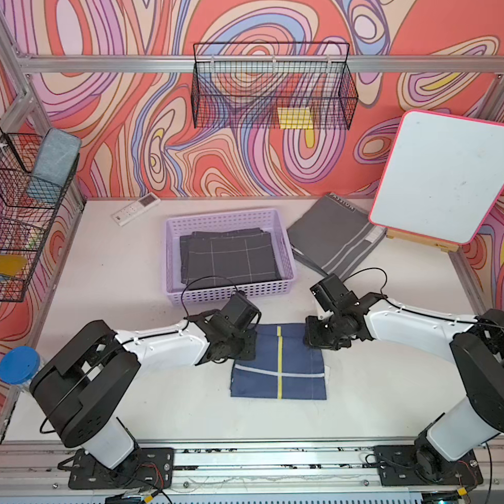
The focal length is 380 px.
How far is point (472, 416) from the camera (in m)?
0.527
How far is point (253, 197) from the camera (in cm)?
126.8
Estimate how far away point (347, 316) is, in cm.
68.5
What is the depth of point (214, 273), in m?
1.004
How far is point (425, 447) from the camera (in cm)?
66.9
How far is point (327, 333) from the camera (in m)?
0.793
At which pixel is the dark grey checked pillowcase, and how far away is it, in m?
(244, 256), 1.050 m
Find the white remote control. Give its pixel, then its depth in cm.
(147, 202), 120.2 cm
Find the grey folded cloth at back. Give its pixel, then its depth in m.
(332, 226), 1.139 m
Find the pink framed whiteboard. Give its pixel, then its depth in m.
(457, 188), 0.952 m
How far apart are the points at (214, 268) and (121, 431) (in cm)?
49.6
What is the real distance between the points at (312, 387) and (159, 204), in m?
0.712
